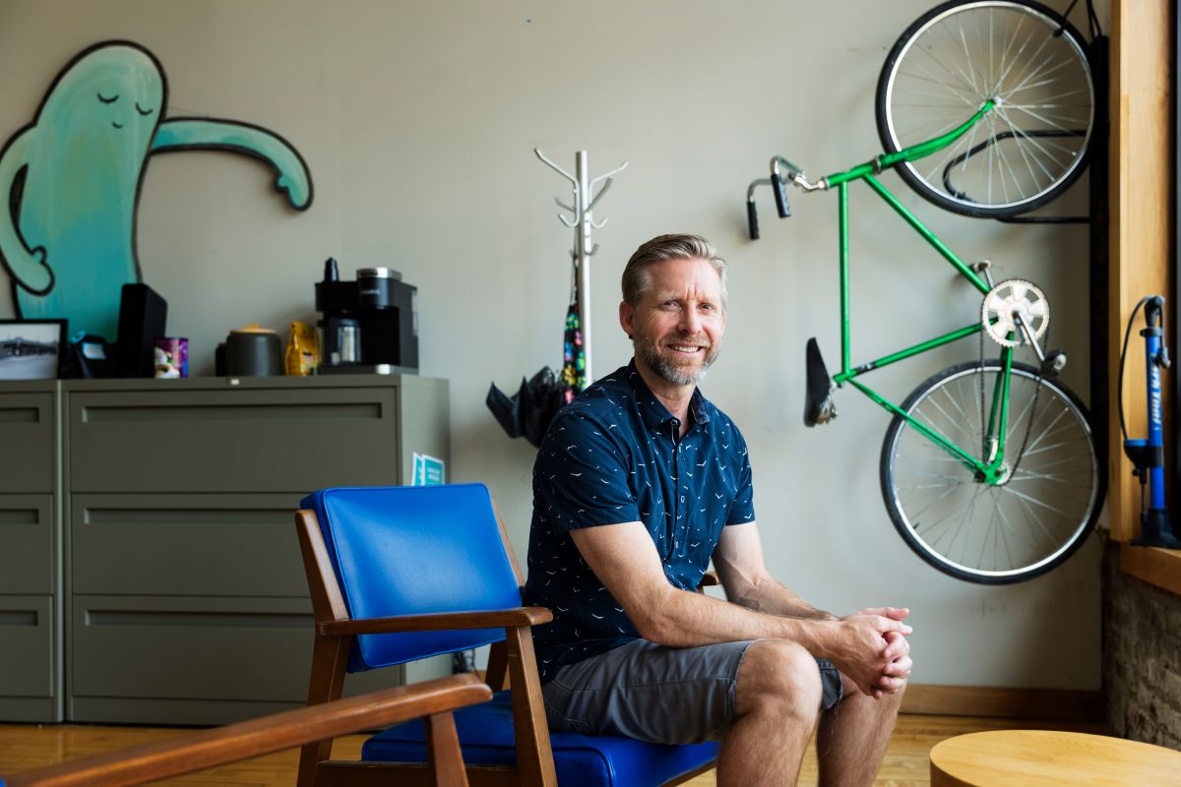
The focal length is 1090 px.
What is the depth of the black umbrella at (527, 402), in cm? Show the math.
Edges: (549, 367), (507, 435)
True span: about 23.7 cm
Apparent span = sqrt((549 - 507)^2 + (435 - 367)^2) = 80 px
Depth = focal length * true span / apparent span = 1090 * 23.7 / 80 = 322.9 cm
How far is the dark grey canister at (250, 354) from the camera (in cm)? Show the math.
Edges: (225, 351), (282, 351)
True span: about 17.3 cm
Apparent span = 282 - 225 = 57 px
Depth = focal length * true span / apparent span = 1090 * 17.3 / 57 = 330.8 cm
